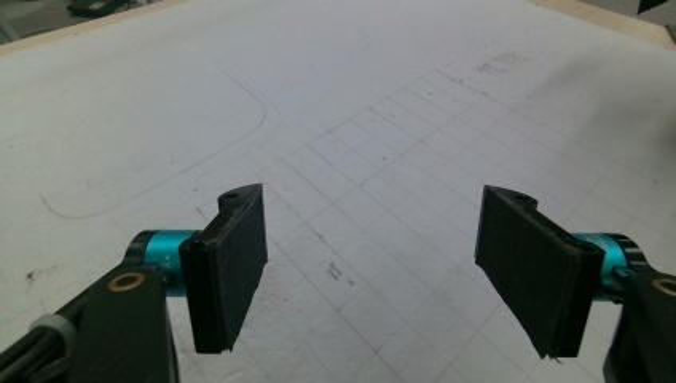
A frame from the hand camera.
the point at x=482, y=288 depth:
16.7 cm.
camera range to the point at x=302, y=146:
22.8 cm.
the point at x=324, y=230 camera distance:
18.6 cm.
